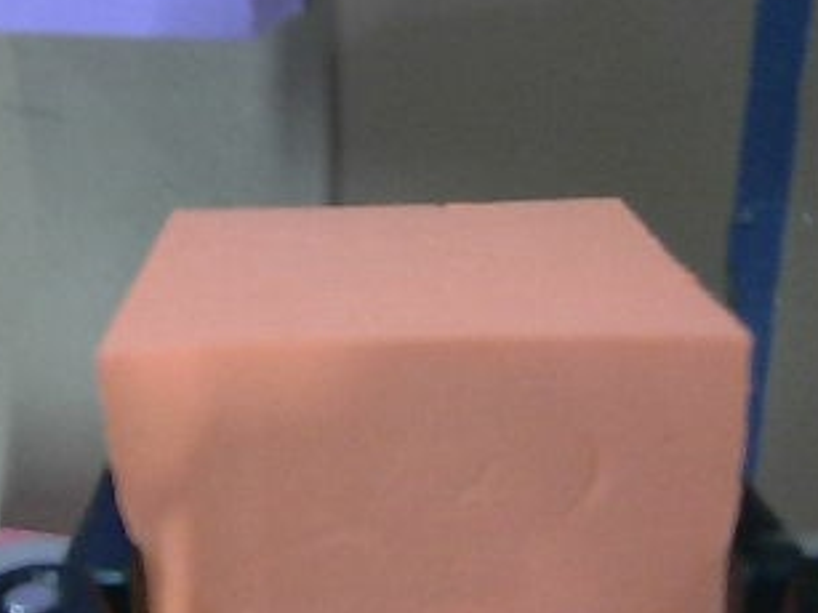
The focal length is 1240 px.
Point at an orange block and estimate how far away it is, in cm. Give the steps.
Position in the image: (427, 443)
Edges: (121, 505), (736, 505)
Span in the image = 736 - 121 = 615 px
Actual span: about 5.9 cm
Distance from the camera = focal length * actual span / span in the image = 1240 * 5.9 / 615 = 11.9 cm
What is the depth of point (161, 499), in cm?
12.0
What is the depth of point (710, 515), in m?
0.119
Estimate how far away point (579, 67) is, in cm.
22.9
